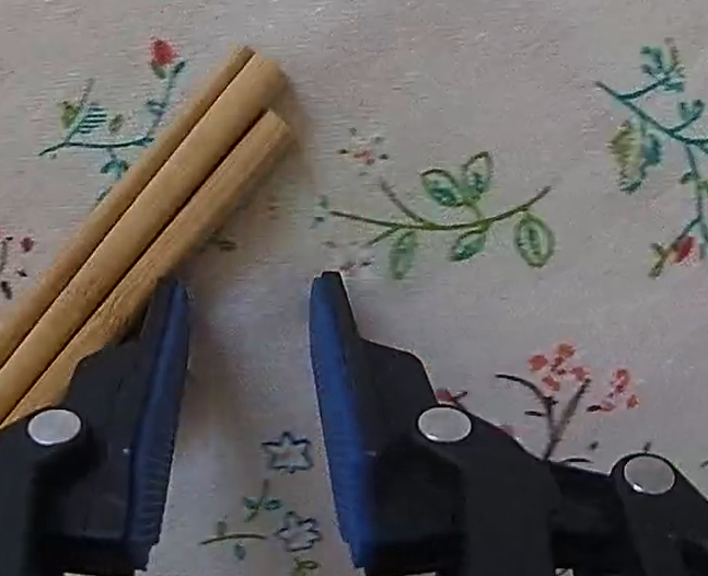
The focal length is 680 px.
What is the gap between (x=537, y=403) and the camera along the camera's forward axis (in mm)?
132

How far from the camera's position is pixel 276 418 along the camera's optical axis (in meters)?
0.13

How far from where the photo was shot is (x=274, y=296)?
0.13m

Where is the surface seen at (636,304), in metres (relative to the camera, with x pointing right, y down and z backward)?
(0.057, 0.006, -0.128)

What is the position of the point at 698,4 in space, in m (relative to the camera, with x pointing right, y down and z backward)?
(0.074, -0.053, -0.118)

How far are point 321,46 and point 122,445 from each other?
81mm

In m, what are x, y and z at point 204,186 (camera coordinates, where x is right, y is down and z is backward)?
(-0.028, -0.018, -0.121)

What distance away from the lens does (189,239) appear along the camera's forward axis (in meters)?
0.12

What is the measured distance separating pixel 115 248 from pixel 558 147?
0.283ft

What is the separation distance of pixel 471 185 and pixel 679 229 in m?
0.04

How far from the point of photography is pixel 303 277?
5.06 inches

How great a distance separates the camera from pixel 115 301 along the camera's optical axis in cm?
12.2

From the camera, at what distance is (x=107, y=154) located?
0.13 metres

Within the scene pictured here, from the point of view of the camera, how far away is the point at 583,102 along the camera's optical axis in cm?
12.2

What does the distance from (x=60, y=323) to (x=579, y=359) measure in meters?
0.10

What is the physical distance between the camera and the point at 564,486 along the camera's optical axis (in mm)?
79

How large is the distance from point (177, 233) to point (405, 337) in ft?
0.15

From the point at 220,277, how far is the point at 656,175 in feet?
0.29
